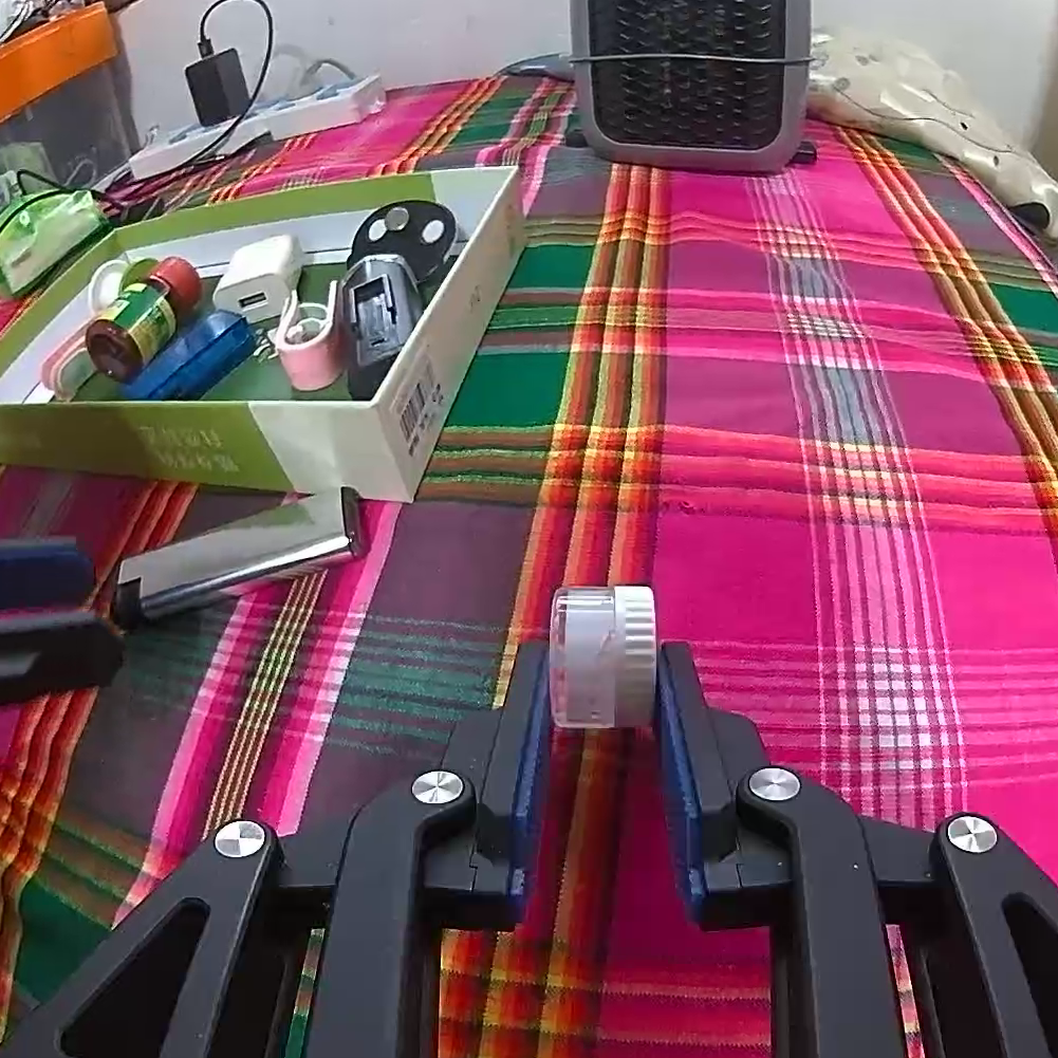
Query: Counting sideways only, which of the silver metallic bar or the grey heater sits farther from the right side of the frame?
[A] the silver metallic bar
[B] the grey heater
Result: [A] the silver metallic bar
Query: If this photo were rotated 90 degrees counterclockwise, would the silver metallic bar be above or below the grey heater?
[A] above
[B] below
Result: [B] below
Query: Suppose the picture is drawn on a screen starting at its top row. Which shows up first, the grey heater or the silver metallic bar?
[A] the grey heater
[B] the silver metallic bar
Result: [A] the grey heater
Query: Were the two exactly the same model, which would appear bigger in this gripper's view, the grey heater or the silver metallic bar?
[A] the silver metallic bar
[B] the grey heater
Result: [A] the silver metallic bar
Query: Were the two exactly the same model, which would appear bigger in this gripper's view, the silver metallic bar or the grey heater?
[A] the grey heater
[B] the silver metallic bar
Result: [B] the silver metallic bar
